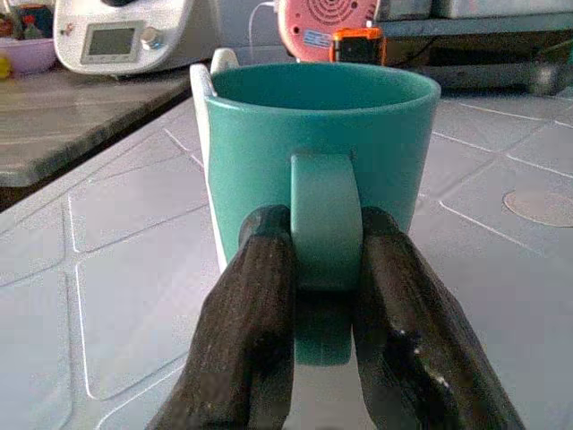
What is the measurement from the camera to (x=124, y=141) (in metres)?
0.391

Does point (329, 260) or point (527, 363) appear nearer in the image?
point (329, 260)

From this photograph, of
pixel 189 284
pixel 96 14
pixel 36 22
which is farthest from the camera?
pixel 36 22

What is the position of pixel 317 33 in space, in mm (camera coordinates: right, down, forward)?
(40, -239, 493)

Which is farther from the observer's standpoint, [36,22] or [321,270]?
[36,22]

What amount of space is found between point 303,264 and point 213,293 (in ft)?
0.062

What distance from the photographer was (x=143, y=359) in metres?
0.144

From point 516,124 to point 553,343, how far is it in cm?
29.0

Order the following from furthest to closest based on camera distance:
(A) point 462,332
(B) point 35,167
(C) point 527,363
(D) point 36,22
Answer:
(D) point 36,22, (B) point 35,167, (C) point 527,363, (A) point 462,332

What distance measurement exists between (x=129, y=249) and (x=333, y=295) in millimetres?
169

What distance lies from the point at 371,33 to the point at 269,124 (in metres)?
0.391

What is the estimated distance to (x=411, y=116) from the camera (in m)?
0.102

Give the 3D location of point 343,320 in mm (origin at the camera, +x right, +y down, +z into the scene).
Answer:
(12, 24, 80)

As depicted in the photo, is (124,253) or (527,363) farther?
(124,253)

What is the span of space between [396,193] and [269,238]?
56 mm

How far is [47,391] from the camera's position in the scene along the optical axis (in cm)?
13.4

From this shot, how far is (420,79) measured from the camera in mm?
140

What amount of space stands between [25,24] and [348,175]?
3.728ft

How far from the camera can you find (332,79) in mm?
171

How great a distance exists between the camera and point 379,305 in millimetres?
63

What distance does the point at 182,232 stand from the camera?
8.82 inches

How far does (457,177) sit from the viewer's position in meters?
0.268

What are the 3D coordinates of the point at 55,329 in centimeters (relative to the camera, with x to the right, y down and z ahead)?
(-10.2, 5.2, 16.1)
